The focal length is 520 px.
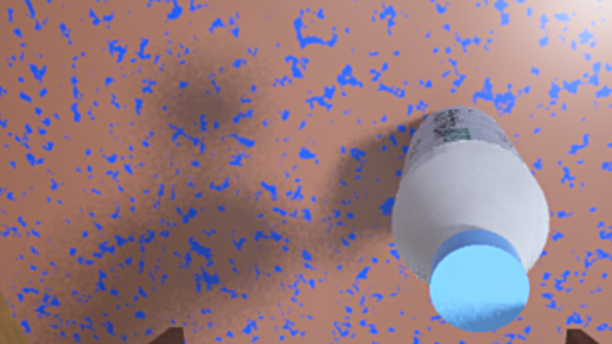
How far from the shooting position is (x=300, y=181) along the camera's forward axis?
0.359m

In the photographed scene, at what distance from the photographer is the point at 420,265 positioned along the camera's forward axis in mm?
192

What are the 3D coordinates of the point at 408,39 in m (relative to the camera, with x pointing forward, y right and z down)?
(0.319, 0.064, -0.080)

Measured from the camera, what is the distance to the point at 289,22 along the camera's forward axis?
1.097 ft

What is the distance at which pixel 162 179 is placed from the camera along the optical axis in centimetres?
38.4

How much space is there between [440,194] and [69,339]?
14.75 inches

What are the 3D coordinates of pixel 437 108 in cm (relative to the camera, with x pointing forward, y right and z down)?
(32.4, 8.4, -4.0)

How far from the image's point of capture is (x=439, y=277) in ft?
0.505

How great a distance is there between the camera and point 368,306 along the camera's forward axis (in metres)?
0.370

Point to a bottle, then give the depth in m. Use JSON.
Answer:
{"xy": [469, 201], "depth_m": 0.177}

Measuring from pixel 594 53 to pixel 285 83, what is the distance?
0.189 m

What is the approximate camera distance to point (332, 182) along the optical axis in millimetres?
353

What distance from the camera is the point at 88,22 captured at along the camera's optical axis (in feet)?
1.203
